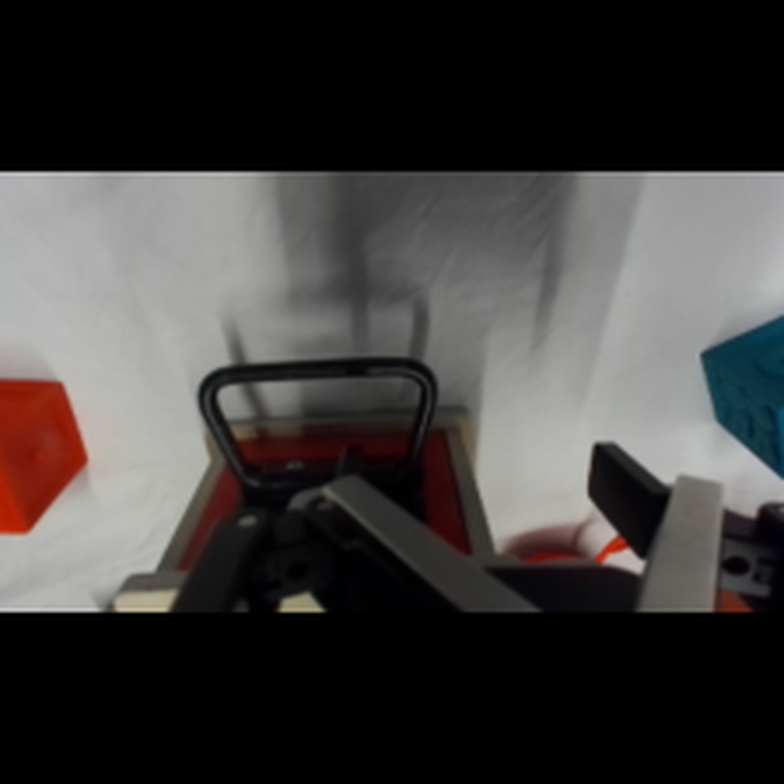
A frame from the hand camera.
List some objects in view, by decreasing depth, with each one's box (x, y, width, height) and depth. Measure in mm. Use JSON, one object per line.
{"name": "red and white object", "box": [504, 518, 140, 52], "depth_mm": 313}
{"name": "orange cube", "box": [0, 382, 88, 154], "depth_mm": 221}
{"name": "teal cube", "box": [704, 318, 80, 158], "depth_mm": 218}
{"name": "red wooden box", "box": [161, 416, 333, 158], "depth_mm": 195}
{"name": "black metal handle", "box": [200, 357, 238, 133], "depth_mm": 181}

